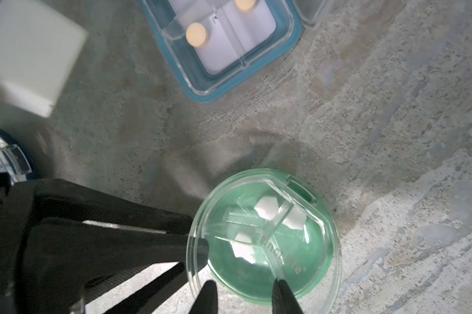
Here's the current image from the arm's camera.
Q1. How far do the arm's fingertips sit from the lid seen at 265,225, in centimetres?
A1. 4.9 centimetres

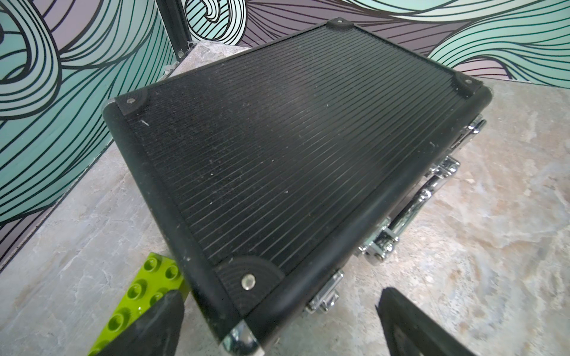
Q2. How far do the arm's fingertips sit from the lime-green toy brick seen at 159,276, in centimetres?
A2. 9.3 centimetres

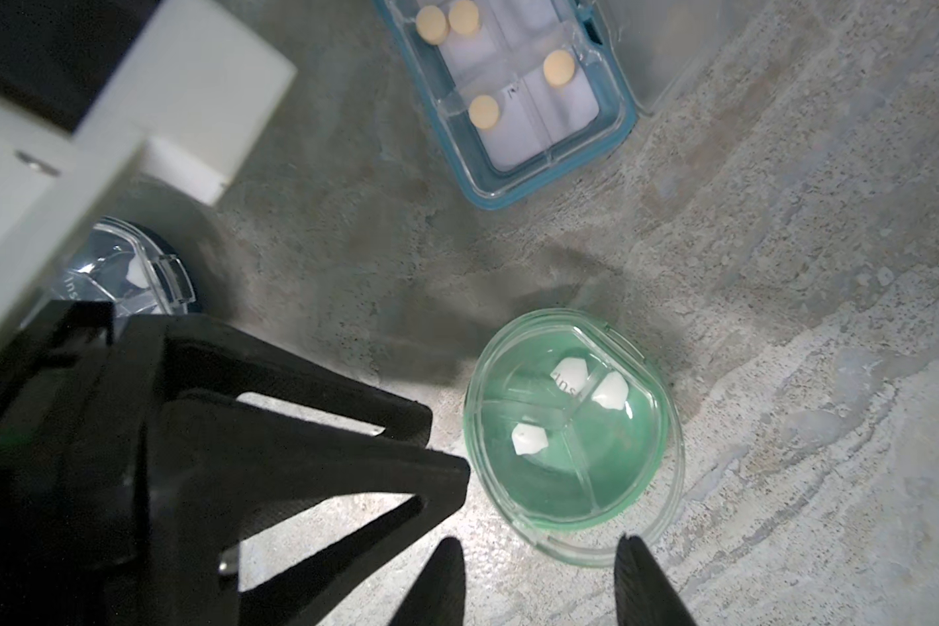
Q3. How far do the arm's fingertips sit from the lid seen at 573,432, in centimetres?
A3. 7.9 centimetres

